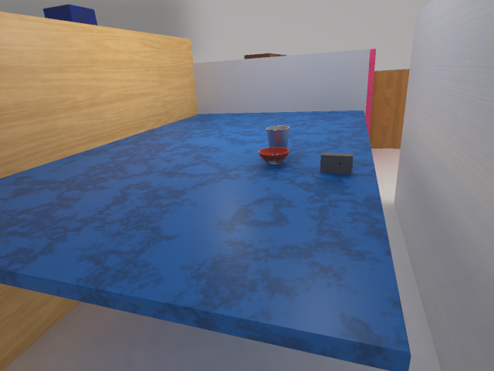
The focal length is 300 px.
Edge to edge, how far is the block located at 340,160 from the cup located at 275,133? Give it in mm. 182 mm
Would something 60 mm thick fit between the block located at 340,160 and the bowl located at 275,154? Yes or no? Yes
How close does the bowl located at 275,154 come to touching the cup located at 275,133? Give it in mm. 24 mm
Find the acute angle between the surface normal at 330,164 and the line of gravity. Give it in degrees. 90°
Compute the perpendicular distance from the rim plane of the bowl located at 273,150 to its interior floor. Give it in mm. 34 mm
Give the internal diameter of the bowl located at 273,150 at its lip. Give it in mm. 86 mm
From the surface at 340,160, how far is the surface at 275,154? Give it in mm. 181 mm
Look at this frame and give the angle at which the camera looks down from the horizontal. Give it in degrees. 21°
